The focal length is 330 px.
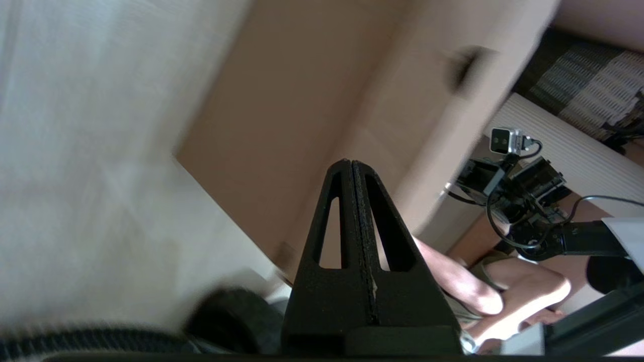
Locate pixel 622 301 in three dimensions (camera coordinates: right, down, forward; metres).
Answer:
(0.361, 0.139, 0.390)

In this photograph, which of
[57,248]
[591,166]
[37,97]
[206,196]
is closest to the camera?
[37,97]

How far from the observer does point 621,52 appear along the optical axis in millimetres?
1046

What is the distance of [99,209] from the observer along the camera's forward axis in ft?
0.70

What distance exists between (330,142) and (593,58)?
135.2 centimetres

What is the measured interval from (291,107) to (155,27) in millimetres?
81

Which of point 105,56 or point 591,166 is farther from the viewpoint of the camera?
point 591,166

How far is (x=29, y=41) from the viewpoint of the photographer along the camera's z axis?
5.29 inches

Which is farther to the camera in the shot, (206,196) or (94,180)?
(206,196)

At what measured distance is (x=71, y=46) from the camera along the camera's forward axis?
146 mm

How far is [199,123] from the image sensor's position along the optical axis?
0.23 m

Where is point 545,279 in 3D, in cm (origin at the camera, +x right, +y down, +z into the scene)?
(89.2, 37.6, 129.2)

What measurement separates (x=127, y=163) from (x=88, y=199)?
3.1cm

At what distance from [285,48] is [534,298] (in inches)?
57.05

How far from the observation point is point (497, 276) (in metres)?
1.43

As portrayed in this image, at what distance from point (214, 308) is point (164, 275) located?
12.0 cm

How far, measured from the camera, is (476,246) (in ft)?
4.99

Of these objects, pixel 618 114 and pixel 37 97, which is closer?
pixel 37 97

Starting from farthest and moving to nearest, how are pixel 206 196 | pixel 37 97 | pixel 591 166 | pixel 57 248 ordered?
pixel 591 166 > pixel 206 196 > pixel 57 248 > pixel 37 97

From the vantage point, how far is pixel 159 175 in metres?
0.24

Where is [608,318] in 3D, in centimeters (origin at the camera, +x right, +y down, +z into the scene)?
(34.3, 15.9, 38.9)

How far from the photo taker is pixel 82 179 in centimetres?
19.1
